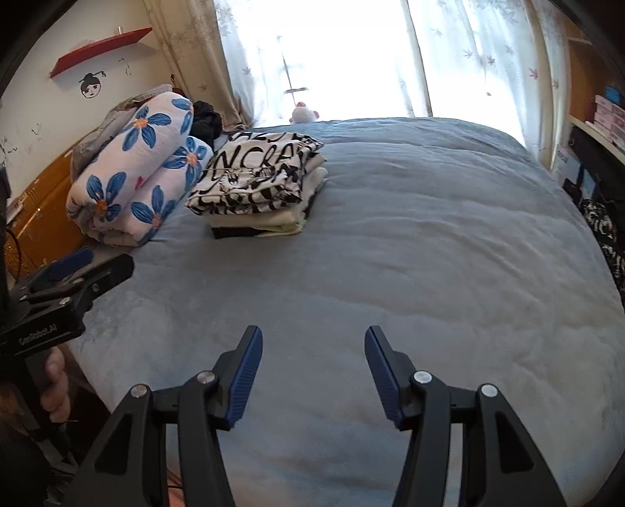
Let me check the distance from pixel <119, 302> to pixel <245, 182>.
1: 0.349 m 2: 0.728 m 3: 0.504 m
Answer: 3
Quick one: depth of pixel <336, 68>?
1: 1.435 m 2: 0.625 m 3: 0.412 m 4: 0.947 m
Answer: 4
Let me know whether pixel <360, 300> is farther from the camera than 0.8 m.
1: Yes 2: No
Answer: 2
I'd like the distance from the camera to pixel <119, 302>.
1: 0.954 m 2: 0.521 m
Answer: 2
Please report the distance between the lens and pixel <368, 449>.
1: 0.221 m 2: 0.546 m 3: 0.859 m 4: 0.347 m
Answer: 1
